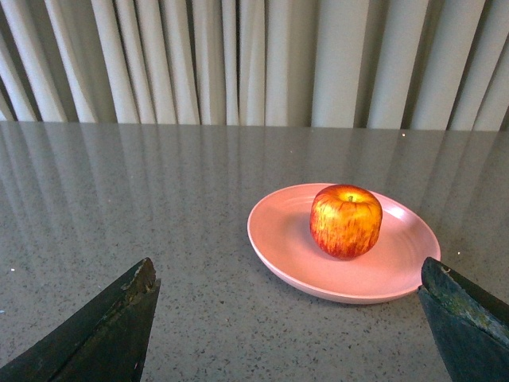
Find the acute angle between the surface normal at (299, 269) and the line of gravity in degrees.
~2°

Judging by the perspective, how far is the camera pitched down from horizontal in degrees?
~28°

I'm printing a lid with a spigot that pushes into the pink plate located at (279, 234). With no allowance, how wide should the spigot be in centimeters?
~18.5 cm

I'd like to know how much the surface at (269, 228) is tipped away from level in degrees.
~32°

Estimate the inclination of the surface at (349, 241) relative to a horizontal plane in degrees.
~88°

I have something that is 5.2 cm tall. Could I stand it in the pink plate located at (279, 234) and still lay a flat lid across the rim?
no

